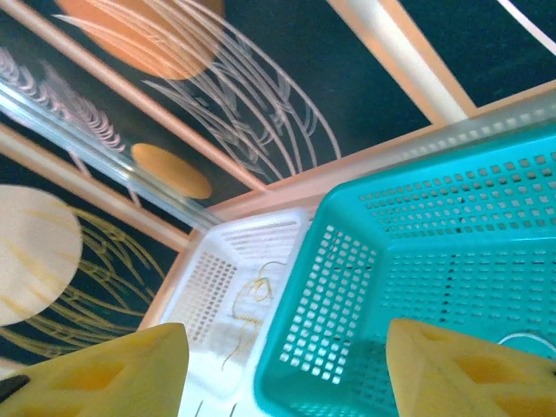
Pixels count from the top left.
**What's the camera's distance to the point at x=257, y=279? In centimeters, please. Number only.**
65.8

**Please report the distance between the lens and the point at x=517, y=73. In centimeters, please. Number only.**
26.8

**What's the depth to the point at x=200, y=336? In centimeters, please. Number only.**
67.4

**is the point at x=384, y=235 nearer to camera compared to the point at x=241, y=255**
yes

